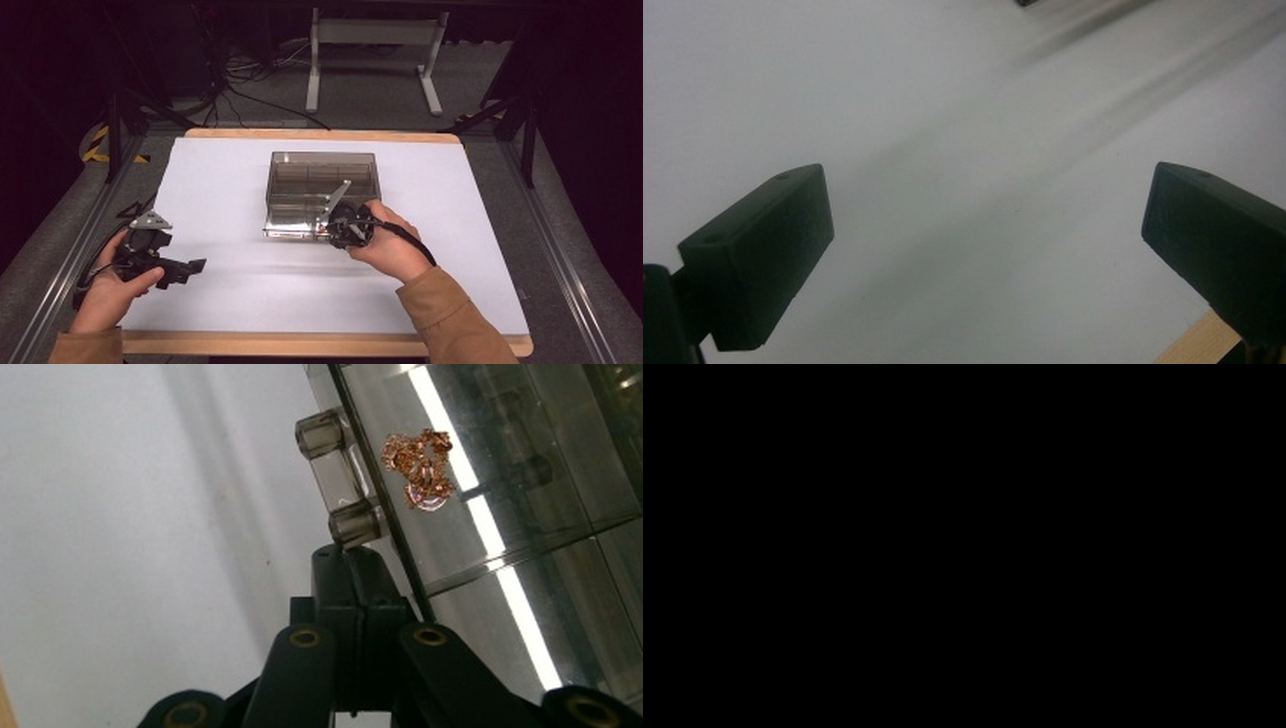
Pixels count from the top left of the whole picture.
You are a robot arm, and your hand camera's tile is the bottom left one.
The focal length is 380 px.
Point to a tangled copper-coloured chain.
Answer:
[419, 470]

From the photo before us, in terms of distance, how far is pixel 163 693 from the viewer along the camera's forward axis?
6.55 inches

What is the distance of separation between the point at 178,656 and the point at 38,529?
8.6 cm

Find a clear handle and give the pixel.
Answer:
(337, 478)

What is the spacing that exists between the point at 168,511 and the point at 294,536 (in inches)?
2.33

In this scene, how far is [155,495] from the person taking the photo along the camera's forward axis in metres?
0.173

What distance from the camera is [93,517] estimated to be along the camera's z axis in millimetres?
169

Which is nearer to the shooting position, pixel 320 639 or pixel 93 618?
pixel 320 639

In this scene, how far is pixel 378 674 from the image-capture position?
80 millimetres

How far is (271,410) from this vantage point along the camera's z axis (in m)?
0.182

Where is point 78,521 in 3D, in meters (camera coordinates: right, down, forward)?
(-0.111, -0.012, 0.168)

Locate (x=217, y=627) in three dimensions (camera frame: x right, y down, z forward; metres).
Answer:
(-0.047, 0.037, 0.171)

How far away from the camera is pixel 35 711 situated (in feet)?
0.526

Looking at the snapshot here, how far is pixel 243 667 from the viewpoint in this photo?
6.72 inches

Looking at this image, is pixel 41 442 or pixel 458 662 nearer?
pixel 458 662

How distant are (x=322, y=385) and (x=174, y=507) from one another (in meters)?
0.091

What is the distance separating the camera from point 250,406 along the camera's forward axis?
181 mm

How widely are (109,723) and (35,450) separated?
0.420 ft
